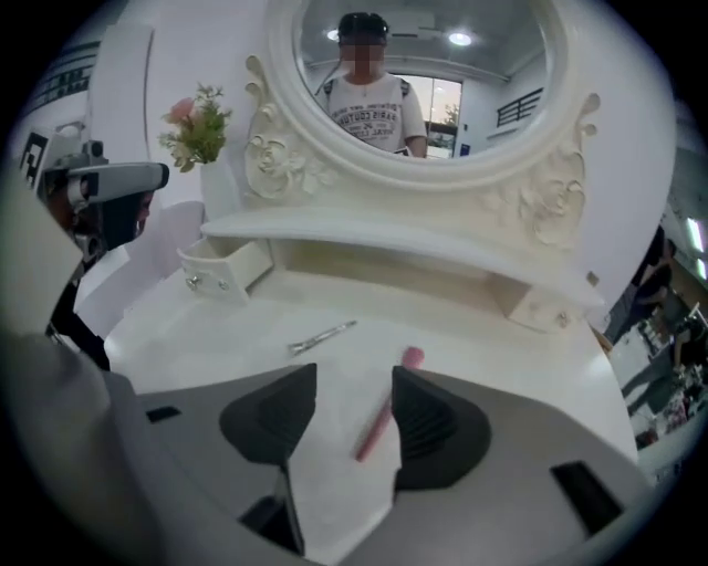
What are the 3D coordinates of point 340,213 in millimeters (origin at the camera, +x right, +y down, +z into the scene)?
(-27, -124, 279)

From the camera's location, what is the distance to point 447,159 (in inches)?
7.66

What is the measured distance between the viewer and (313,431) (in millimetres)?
110

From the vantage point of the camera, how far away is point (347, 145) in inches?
8.28

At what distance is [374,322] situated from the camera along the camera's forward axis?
0.677 ft

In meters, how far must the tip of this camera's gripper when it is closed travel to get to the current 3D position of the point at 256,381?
0.06

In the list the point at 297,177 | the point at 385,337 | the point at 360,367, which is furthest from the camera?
the point at 297,177

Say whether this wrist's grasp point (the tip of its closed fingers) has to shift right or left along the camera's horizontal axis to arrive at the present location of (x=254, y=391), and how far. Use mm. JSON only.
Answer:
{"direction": "left", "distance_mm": 35}

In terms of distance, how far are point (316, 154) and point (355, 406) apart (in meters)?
0.35

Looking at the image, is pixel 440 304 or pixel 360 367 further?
pixel 440 304

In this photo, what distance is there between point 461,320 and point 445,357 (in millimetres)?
72

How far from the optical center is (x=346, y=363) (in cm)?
16.3

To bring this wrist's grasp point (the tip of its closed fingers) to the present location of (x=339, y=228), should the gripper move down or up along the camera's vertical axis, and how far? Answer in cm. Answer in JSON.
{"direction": "up", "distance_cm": 12.6}

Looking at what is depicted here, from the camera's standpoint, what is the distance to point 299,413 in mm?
74

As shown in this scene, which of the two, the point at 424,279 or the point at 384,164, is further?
the point at 424,279

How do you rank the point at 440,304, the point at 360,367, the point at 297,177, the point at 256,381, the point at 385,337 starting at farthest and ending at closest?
the point at 297,177 > the point at 440,304 > the point at 385,337 > the point at 360,367 > the point at 256,381

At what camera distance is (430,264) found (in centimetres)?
29.6

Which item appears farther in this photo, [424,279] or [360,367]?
[424,279]

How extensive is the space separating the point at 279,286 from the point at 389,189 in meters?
0.24

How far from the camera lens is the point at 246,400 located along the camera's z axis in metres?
0.05

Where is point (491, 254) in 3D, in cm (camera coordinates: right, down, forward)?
(17.3, -3.8, 17.6)

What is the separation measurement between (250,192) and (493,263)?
456 mm

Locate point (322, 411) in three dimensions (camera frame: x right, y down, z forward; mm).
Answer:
(-29, 112, 124)

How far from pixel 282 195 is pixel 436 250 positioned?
0.30 m

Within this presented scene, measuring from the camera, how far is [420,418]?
6.5 cm

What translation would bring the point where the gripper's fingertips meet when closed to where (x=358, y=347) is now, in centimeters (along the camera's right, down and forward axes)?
(1.1, 1.7, 7.1)

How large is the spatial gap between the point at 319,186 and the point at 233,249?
0.713 ft
